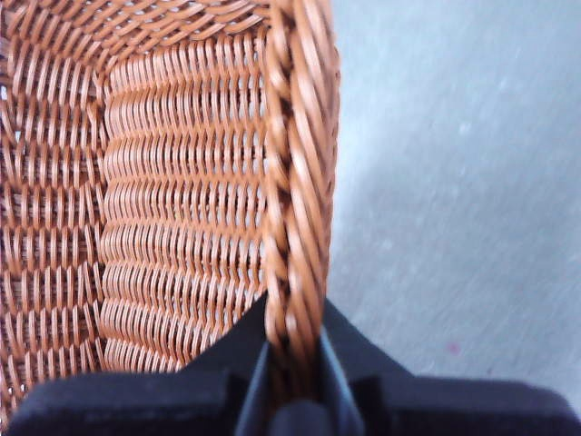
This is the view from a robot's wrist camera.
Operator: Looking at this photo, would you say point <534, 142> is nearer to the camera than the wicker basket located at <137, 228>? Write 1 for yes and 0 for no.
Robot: 0
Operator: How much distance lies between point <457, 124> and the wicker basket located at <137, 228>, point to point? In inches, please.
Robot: 16.5 inches
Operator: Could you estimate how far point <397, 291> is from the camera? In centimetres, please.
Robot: 44.0 centimetres
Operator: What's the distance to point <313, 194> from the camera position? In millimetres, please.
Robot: 90 millimetres
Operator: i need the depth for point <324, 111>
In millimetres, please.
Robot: 89 millimetres
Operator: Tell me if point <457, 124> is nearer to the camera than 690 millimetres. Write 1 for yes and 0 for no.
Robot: 1
